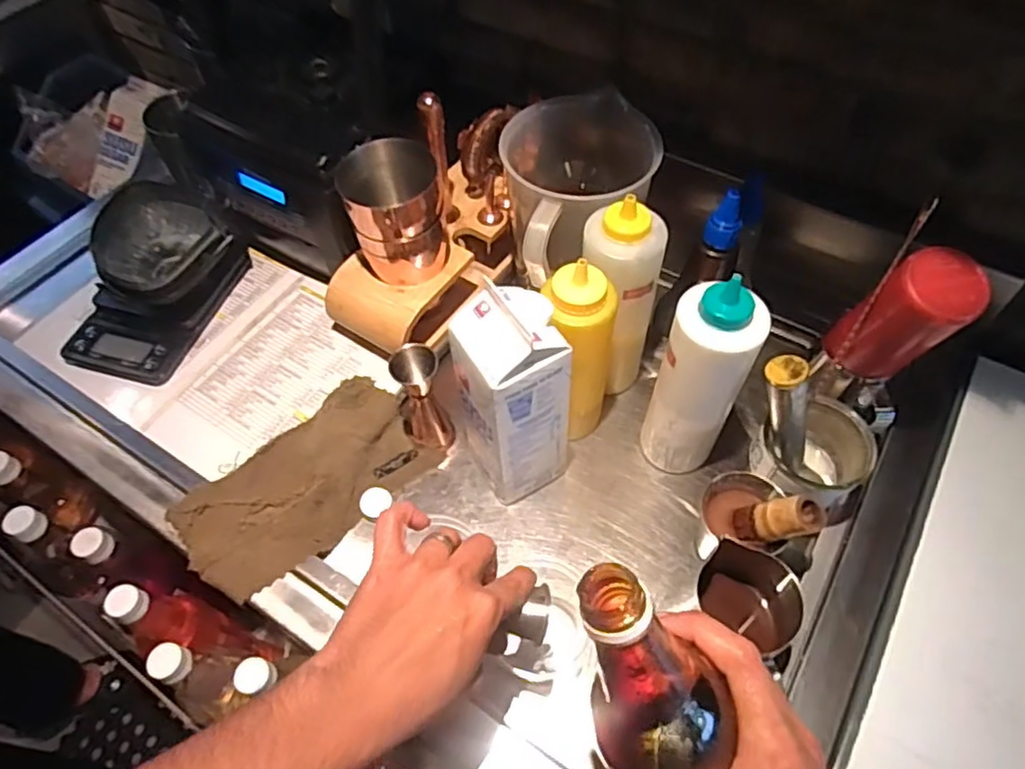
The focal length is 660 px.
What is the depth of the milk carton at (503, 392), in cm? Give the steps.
Opposite edges: (489, 281), (526, 497)
Actual span ≈ 18.7 cm
Apparent span = √((526 − 489)² + (497 − 281)²) = 219 px
Depth = focal length × actual span / apparent span = 660 × 18.7 / 219 = 56.4 cm
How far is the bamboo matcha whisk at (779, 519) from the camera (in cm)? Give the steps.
Opposite edges: (733, 528), (824, 511)
Actual span ≈ 7.3 cm
Apparent span = √((824 − 733)² + (528 − 511)²) = 93 px
Depth = focal length × actual span / apparent span = 660 × 7.3 / 93 = 51.8 cm
